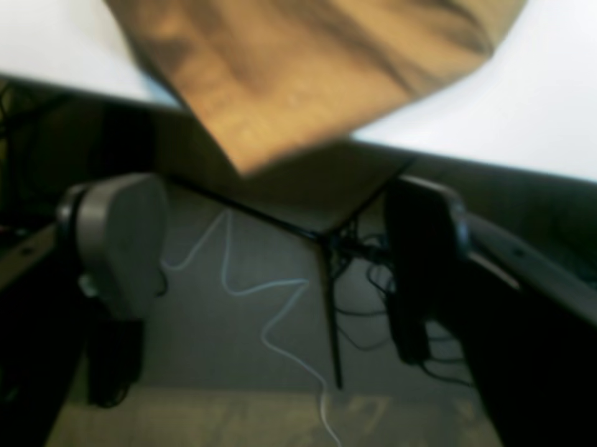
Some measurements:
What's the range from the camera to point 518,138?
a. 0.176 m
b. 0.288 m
a.
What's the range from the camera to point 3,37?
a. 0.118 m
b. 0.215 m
a.
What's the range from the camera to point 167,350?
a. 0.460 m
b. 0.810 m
b.
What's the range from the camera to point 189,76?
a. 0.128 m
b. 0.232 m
a.
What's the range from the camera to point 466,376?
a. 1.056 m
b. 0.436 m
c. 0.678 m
a.
